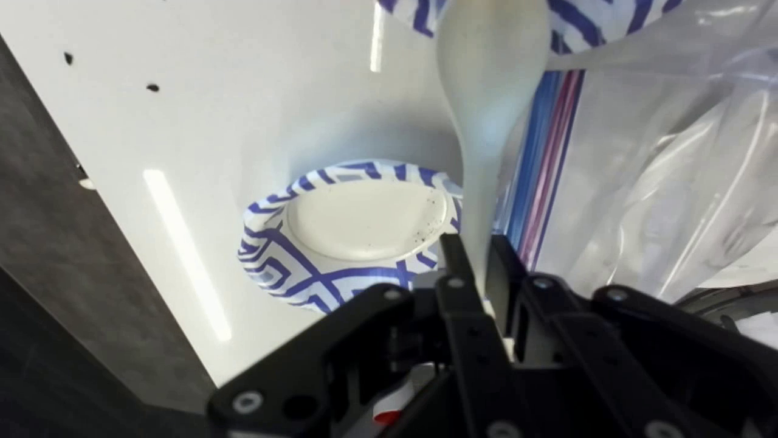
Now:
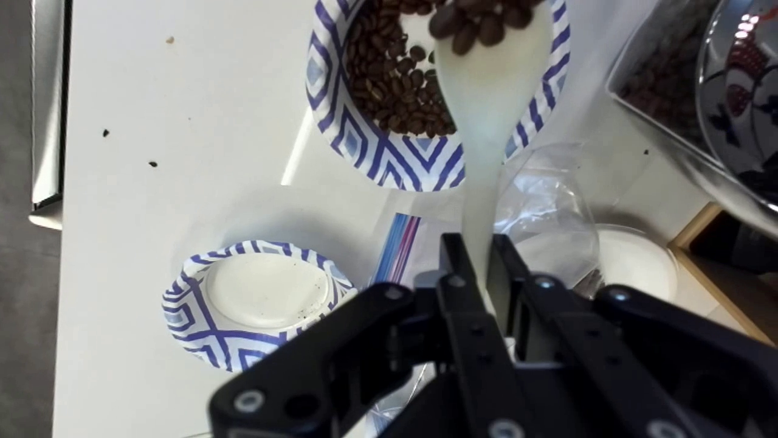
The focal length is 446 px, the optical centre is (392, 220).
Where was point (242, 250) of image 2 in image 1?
[310, 186]
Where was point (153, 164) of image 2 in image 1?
[154, 88]
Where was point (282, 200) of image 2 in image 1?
[350, 94]
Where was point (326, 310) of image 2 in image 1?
[449, 228]
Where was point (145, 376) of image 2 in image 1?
[268, 321]
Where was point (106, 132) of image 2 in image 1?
[69, 58]
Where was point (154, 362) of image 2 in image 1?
[270, 308]
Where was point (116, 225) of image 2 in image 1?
[156, 179]
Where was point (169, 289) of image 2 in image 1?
[240, 250]
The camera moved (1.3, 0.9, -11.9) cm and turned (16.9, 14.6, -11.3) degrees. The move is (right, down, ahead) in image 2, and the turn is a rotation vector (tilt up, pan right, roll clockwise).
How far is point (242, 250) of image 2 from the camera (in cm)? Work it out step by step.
Match in image 1: (310, 186)
Lens distortion: small
Corrected for the turn = (310, 186) rotated by (-16.9, -14.6, 11.3) degrees = (177, 292)
Parallax in x = 177 − 242 = -65 px
Pixels from centre = 177 − 392 = -215 px
Depth = (focal length × move right − pixels from centre × move ahead) ÷ parallax = (446 × 1.3 − (-215) × (-11.9)) ÷ (-65) = (579.8 − 2558.5) ÷ (-65) = -1978.7 ÷ (-65) = 30.4 cm
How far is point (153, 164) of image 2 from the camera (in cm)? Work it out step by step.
Match in image 1: (154, 88)
Lens distortion: small
Corrected for the turn = (154, 88) rotated by (-16.9, -14.6, 11.3) degrees = (27, 151)
Parallax in x = 27 − 153 = -126 px
Pixels from centre = 27 − 392 = -365 px
Depth = (focal length × move right − pixels from centre × move ahead) ÷ parallax = (446 × 1.3 − (-365) × (-11.9)) ÷ (-126) = (579.8 − 4343.5) ÷ (-126) = -3763.7 ÷ (-126) = 29.9 cm
